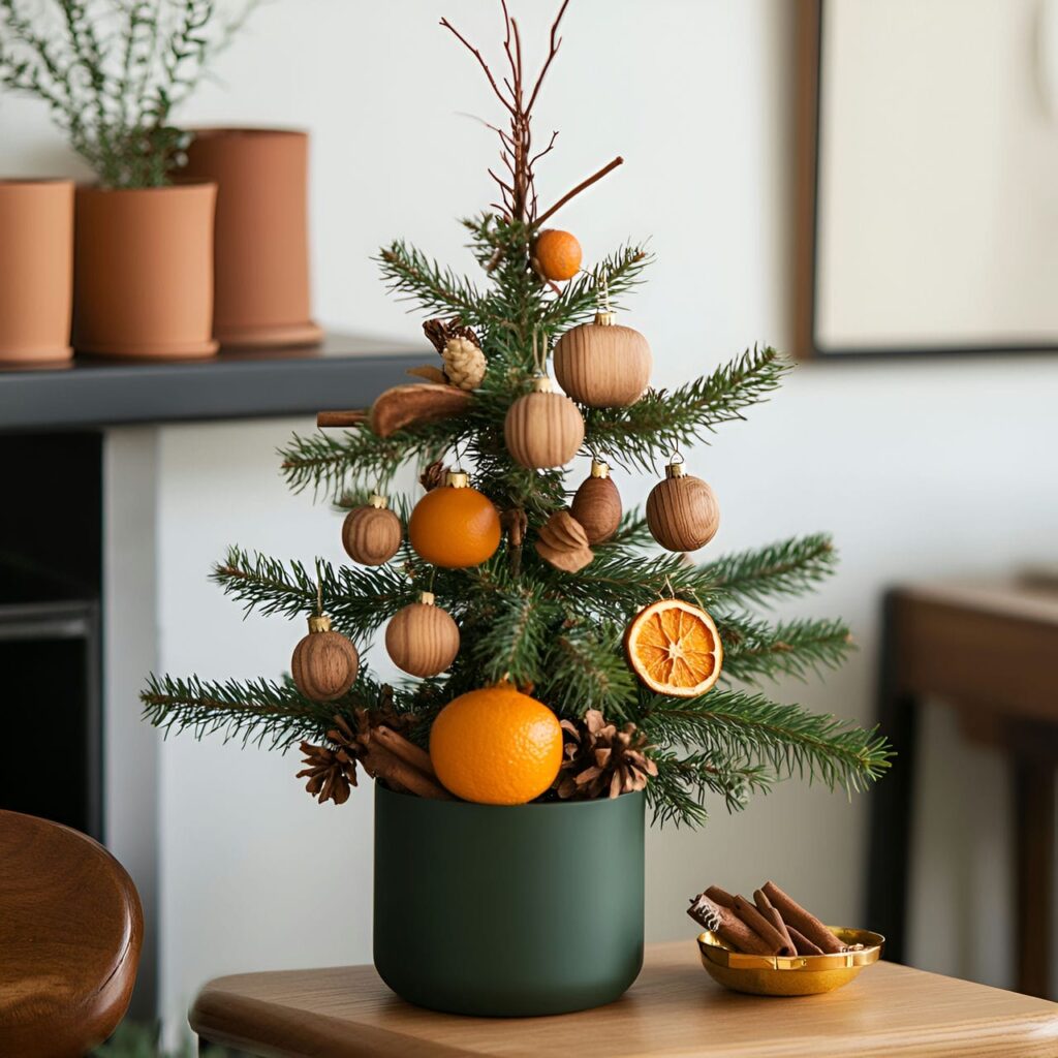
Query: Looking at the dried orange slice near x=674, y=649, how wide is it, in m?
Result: about 0.06 m
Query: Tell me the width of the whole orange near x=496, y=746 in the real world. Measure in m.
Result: about 0.07 m
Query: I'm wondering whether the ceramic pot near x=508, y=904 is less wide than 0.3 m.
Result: yep
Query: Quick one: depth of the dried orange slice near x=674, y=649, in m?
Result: about 1.38 m
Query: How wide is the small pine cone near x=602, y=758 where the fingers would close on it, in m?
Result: about 0.05 m
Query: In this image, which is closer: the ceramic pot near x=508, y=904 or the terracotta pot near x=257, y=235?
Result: the ceramic pot
